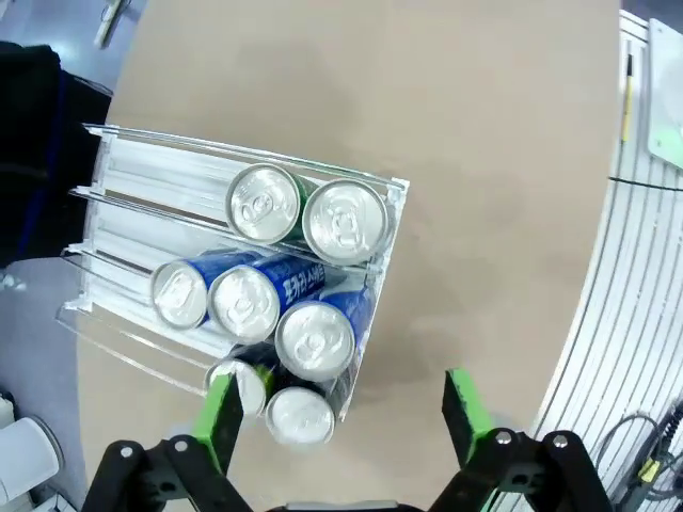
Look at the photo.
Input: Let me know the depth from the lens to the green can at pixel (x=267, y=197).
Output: 23.7 centimeters.
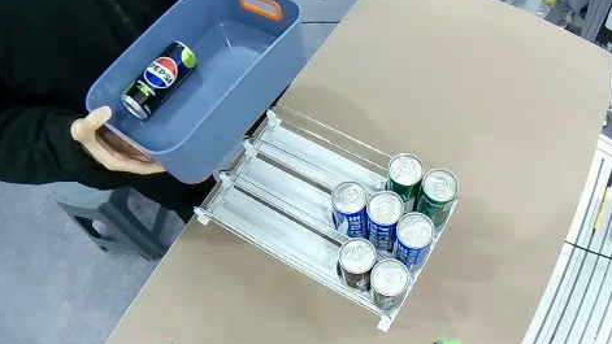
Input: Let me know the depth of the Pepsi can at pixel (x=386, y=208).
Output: 63.3 centimeters.
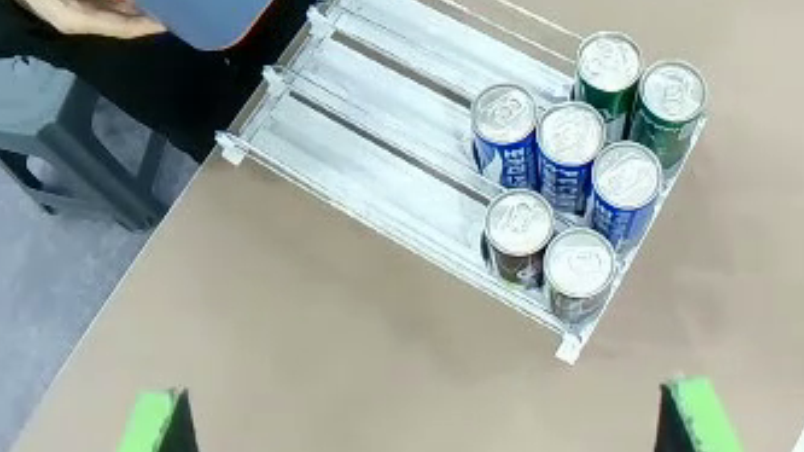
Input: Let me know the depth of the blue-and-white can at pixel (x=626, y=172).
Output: 61.7 centimeters.
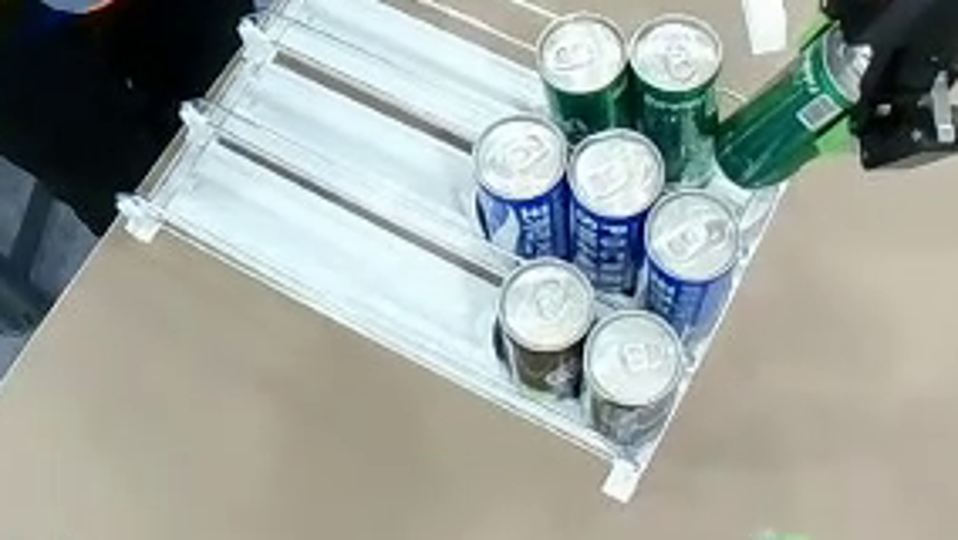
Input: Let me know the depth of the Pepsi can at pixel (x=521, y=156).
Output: 65.2 centimeters.
